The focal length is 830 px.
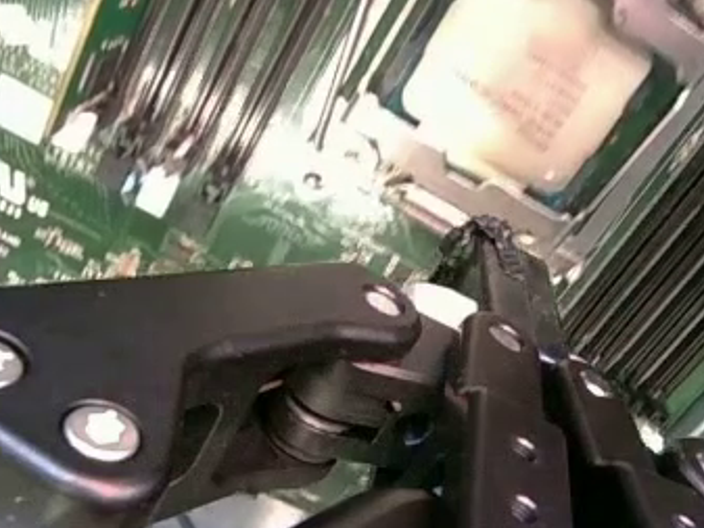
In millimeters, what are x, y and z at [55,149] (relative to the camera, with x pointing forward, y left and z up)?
(209, 71, 27)

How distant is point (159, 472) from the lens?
0.240ft

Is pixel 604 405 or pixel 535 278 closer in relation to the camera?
pixel 604 405

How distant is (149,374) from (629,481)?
0.06 meters

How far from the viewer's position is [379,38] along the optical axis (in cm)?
18.6

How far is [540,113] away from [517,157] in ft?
0.04

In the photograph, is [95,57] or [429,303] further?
[95,57]

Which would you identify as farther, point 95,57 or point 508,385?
point 95,57

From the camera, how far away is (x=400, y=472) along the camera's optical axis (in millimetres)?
116

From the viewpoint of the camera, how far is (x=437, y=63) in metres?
0.18

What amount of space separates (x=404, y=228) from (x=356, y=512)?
0.13m

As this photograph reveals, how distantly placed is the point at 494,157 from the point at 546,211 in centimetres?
2.0

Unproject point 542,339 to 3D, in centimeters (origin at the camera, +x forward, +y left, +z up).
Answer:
(13.6, -3.2, -1.3)

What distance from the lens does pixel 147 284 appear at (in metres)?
0.10

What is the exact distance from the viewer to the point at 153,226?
0.21m

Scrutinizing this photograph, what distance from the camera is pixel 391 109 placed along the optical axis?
7.40 inches

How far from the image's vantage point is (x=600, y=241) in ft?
0.66
